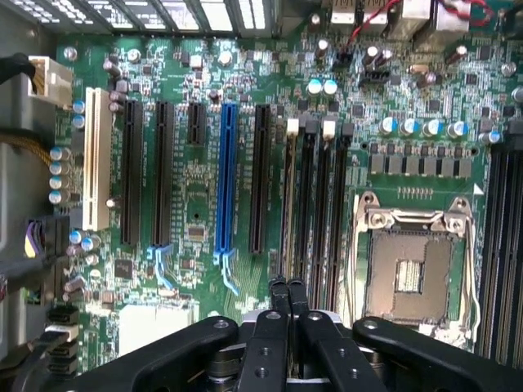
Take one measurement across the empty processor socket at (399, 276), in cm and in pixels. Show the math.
True size ≈ 4.8 cm
Edge pixels: (370, 274), (447, 281)
Size in the image = √((447 - 370)² + (281 - 274)²) = 77 px
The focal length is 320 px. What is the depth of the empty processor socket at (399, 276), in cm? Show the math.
Distance = focal length × true size / size in the image = 320 × 4.8 / 77 = 19.9 cm
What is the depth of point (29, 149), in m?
0.193
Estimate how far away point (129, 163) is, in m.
0.200
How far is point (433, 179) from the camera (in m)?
0.196
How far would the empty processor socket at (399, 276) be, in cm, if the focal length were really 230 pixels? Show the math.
Distance = focal length × true size / size in the image = 230 × 4.8 / 77 = 14.3 cm
